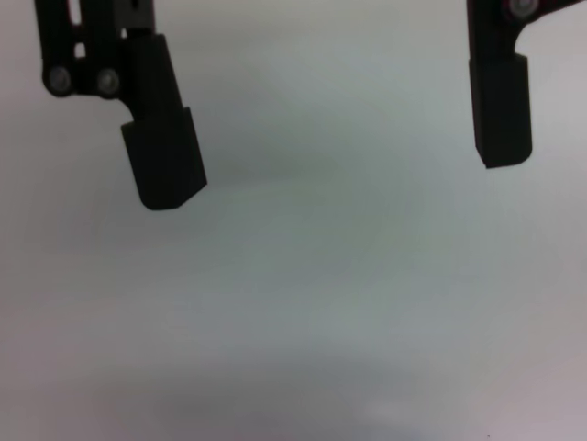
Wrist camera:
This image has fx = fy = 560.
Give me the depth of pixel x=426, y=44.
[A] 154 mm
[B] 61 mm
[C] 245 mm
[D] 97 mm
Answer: C
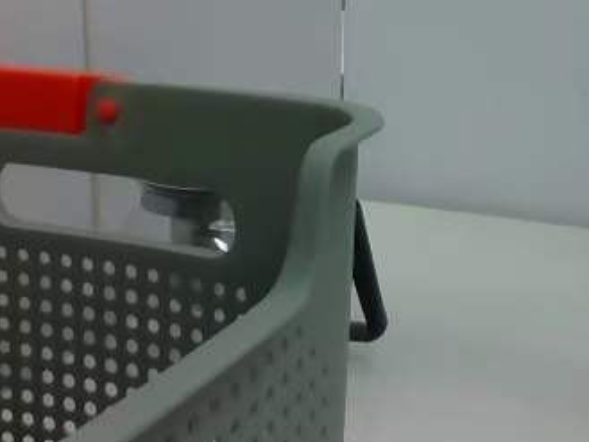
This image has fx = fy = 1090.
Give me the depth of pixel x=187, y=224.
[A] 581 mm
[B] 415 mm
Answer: A
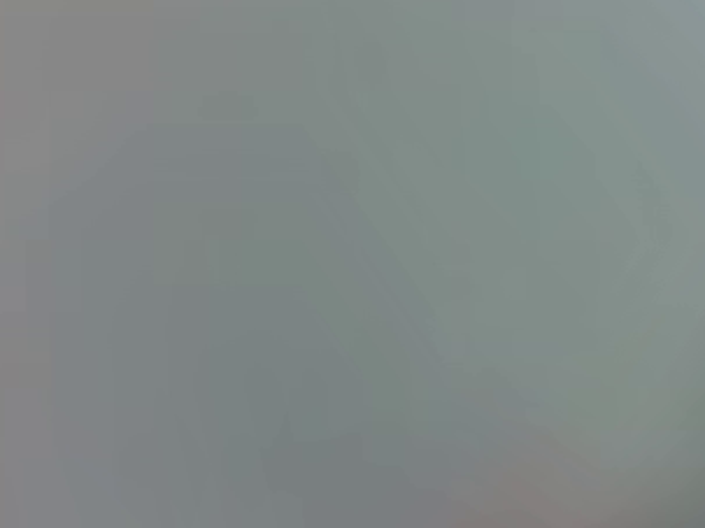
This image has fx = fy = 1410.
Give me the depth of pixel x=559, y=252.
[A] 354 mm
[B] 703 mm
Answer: A
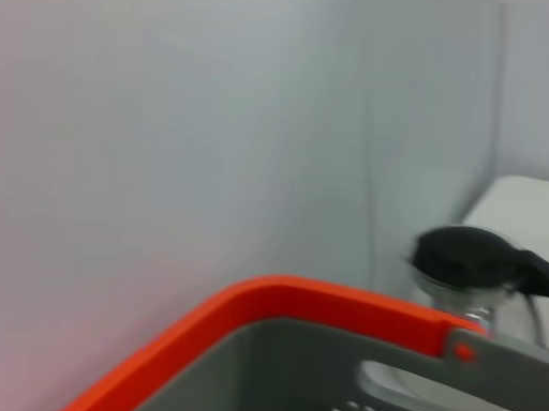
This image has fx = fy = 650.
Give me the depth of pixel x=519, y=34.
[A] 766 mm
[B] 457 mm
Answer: A
